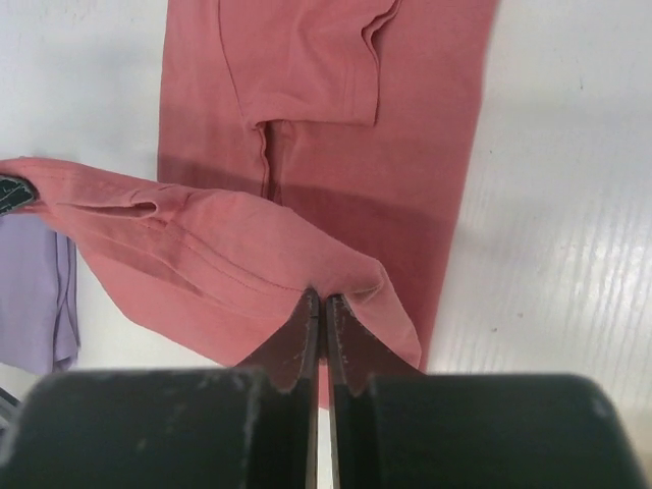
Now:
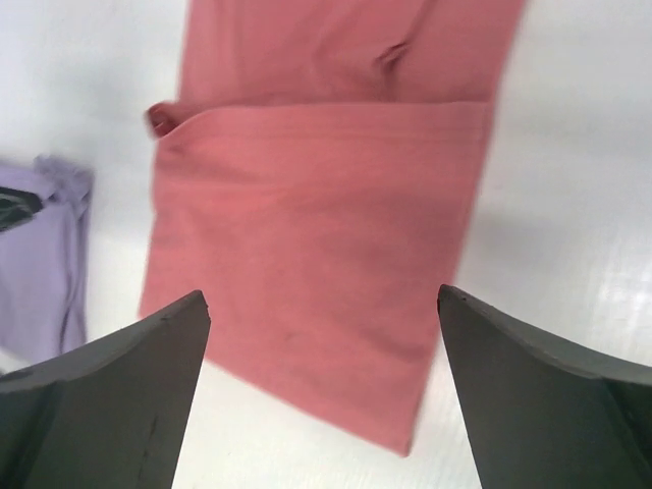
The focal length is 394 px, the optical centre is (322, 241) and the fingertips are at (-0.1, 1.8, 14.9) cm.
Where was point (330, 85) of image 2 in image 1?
[317, 60]
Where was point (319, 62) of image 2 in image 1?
[303, 37]
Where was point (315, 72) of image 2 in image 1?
[300, 48]
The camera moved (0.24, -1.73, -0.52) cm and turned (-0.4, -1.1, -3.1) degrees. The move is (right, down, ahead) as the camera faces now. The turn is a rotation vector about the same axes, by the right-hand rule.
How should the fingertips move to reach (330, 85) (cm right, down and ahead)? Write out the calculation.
In image 1: (317, 60)
Lens distortion: small
Without the rotation = (317, 60) rotated by (0.4, 1.1, 3.1) degrees = (334, 57)
Disparity in y = 57 - 85 = -28 px
Pixels from centre = 57 - 241 = -184 px
Depth = (focal length × move down - pixels from centre × move ahead) / disparity = (394 × (-1.73) - (-184) × (-0.52)) / (-28) = (-681.62 - 95.68) / (-28) = -777.3 / (-28) = 27.8 cm
Right of the camera = (x - centre x) × depth / focal length = (330 - 322) × 27.8 / 394 = 0.6 cm
Down from the camera = (y - centre y) × depth / focal length = (85 - 241) × 27.8 / 394 = -11.0 cm
From the fingertips = (right, down, depth) - fingertips = (0.6, -11.0, 27.8) - (-0.1, 1.8, 14.9) = (0.7, -12.8, 12.9) cm
Is that point where the fingertips would close? no
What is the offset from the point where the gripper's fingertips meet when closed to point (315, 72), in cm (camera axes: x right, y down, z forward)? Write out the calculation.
In image 1: (300, 48)
Lens distortion: small
Without the rotation = (300, 48) rotated by (0.4, 1.1, 3.1) degrees = (318, 44)
Disparity in y = 44 - 72 = -28 px
Pixels from centre = 44 - 241 = -197 px
Depth = (focal length × move down - pixels from centre × move ahead) / disparity = (394 × (-1.73) - (-197) × (-0.52)) / (-28) = (-681.62 - 102.44) / (-28) = -784.06 / (-28) = 28.0 cm
Right of the camera = (x - centre x) × depth / focal length = (315 - 322) × 28.0 / 394 = -0.5 cm
Down from the camera = (y - centre y) × depth / focal length = (72 - 241) × 28.0 / 394 = -12.0 cm
From the fingertips = (right, down, depth) - fingertips = (-0.5, -12.0, 28.0) - (-0.1, 1.8, 14.9) = (-0.4, -13.8, 13.1) cm
Is that point where the fingertips would close? no
